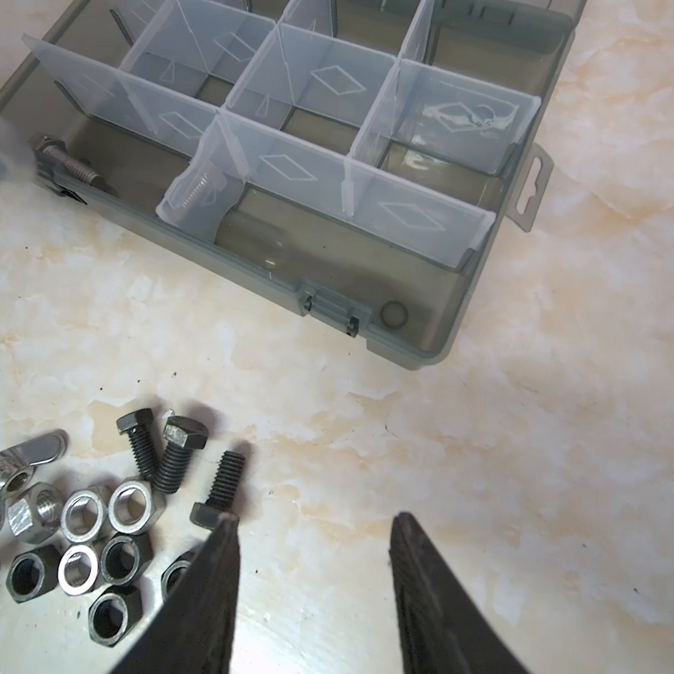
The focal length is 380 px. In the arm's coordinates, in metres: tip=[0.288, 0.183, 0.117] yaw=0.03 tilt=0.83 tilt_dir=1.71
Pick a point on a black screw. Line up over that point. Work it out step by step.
Black screw: pixel (136, 422)
Spot straight below the gripper: (335, 502)
Gap right in the image: about -0.103 m
Gap up in the image: about 0.038 m
Image right, in the arm's axes = (cos(yaw), sin(yaw)) = (cos(0.03), sin(0.03)) = (1.000, 0.030)
Image up, in the arm's axes = (-sin(yaw), cos(yaw)) = (-0.030, 1.000)
Move = gap right * image right + gap up * image up = -0.103 * (1.000, 0.030) + 0.038 * (-0.030, 1.000) = (-0.104, 0.035) m
Target = tip + move = (0.288, 0.183) + (-0.104, 0.035) = (0.184, 0.218) m
Distance to move = sqrt((-0.104)^2 + 0.035^2) = 0.110 m
Lined up before the move (within 0.02 m)? 0.110 >= 0.02, so no
